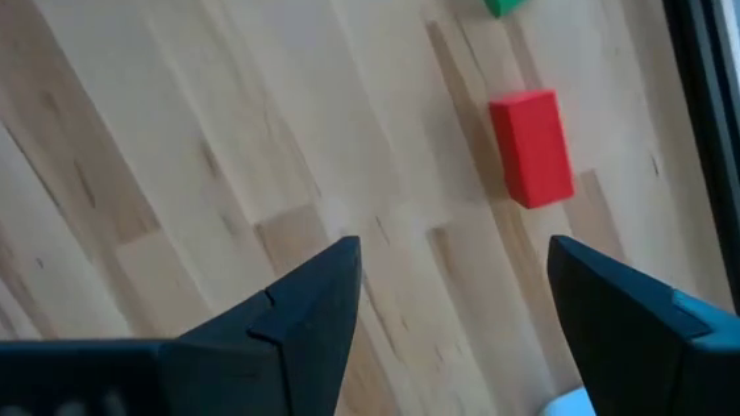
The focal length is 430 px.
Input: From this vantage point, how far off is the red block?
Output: 227 mm
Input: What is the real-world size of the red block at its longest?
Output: 63 mm
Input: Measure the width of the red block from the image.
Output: 35 mm
